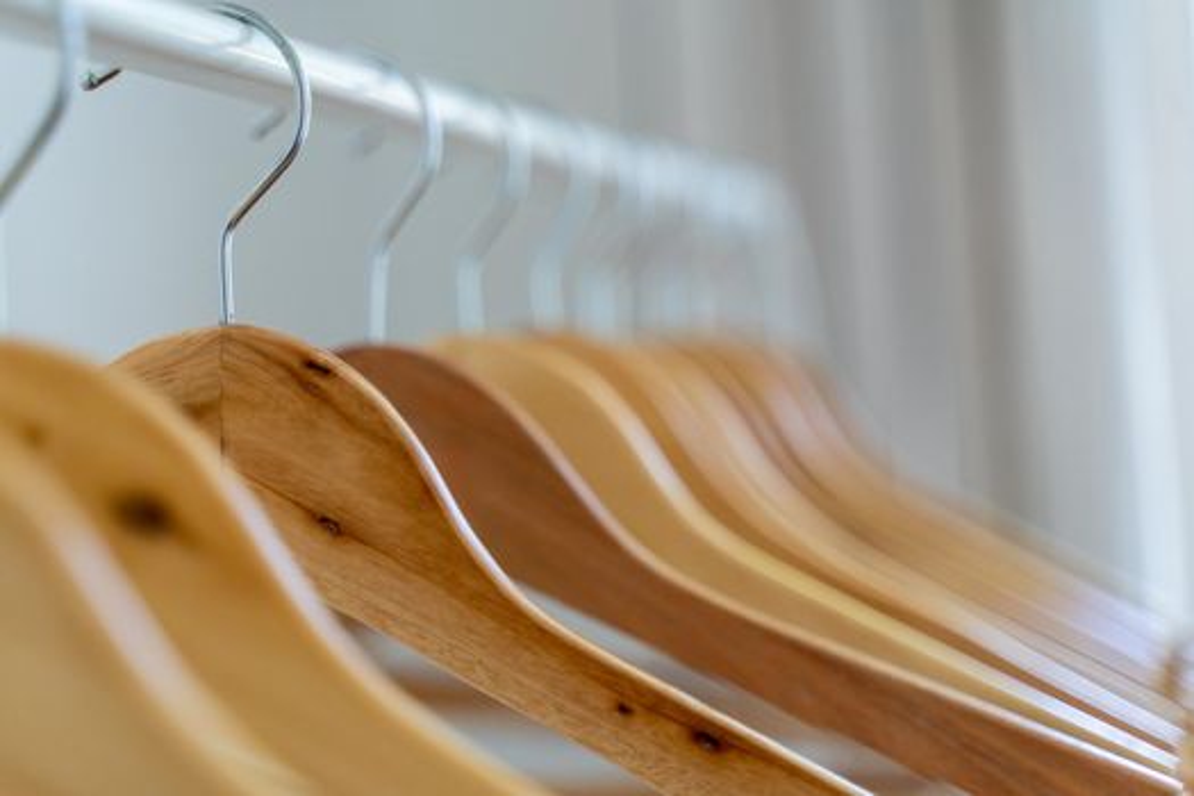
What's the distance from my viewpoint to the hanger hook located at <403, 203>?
roughly 85.8 cm
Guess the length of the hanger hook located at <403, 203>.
roughly 8.2 cm
